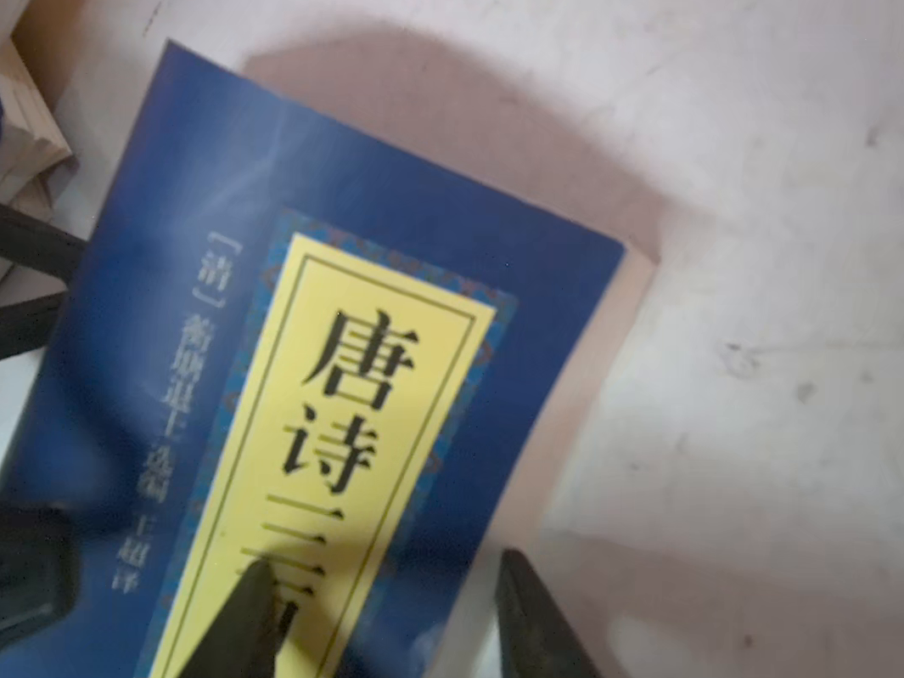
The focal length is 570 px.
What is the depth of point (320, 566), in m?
0.096
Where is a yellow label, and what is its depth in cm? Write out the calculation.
Position in the image: (369, 338)
Edge pixels: (215, 476), (389, 541)
Apparent span = √((389 − 215)² + (541 − 476)²) = 186 px
True span ≈ 3.1 cm
Distance from the camera = focal length × true span ÷ apparent span = 570 × 3.1 ÷ 186 = 9.5 cm
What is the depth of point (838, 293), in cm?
8.2
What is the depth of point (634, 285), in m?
0.094
